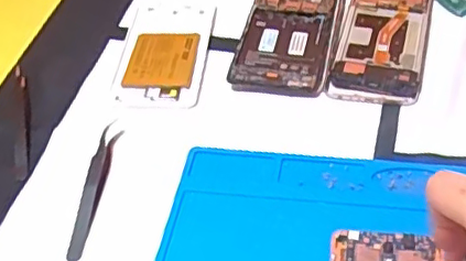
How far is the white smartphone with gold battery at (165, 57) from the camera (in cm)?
52.1
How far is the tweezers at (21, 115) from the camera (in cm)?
47.5
